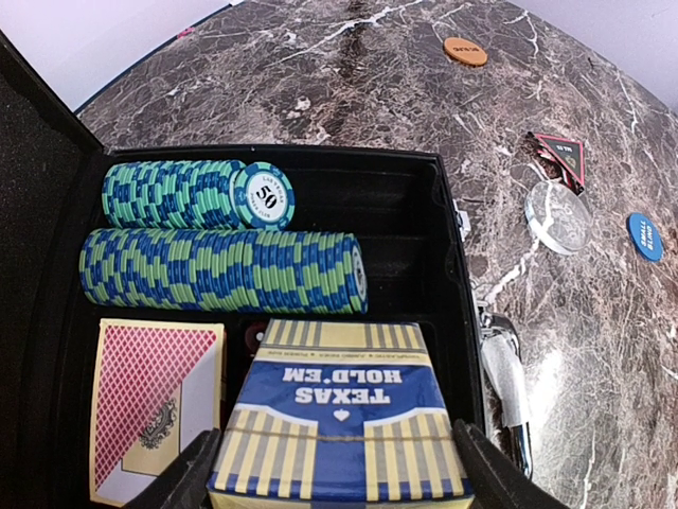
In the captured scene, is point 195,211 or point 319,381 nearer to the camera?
point 319,381

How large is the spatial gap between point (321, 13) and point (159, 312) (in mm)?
349

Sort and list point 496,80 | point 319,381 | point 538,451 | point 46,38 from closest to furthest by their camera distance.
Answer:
point 319,381
point 538,451
point 46,38
point 496,80

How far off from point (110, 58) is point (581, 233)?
0.436 meters

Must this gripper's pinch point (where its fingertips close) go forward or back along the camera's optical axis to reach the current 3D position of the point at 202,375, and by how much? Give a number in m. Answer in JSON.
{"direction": "forward", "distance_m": 0.056}

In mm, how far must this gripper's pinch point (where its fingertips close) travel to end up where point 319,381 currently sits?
26

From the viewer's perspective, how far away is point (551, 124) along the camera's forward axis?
11.52 inches

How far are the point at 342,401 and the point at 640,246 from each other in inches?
11.85

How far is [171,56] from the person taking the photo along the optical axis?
0.285m

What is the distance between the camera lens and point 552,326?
0.201 metres

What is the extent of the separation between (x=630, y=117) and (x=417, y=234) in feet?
1.324

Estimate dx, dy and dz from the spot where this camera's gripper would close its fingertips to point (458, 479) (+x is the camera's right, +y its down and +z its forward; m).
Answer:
(0.029, 0.000, -0.019)

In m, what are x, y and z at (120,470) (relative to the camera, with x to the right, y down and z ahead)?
(-0.093, 0.095, 0.123)

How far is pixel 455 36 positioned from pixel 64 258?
0.420 m

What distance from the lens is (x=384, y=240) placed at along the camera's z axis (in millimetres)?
190

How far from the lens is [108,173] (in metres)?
0.167

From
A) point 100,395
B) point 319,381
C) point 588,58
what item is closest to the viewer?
point 319,381

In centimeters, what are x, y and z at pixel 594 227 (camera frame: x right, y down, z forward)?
(21.6, -2.3, 24.2)

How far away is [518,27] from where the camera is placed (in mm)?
390

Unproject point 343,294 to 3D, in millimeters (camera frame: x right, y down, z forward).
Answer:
(6, 17, 159)

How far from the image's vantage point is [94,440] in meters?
0.127

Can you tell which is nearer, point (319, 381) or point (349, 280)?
point (319, 381)

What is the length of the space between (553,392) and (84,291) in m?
0.265

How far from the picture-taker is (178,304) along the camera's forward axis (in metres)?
0.157

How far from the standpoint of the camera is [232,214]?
0.178 m

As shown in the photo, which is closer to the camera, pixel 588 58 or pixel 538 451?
pixel 538 451

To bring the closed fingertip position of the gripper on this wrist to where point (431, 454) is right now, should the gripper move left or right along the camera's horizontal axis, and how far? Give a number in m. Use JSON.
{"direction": "right", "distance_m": 0.024}
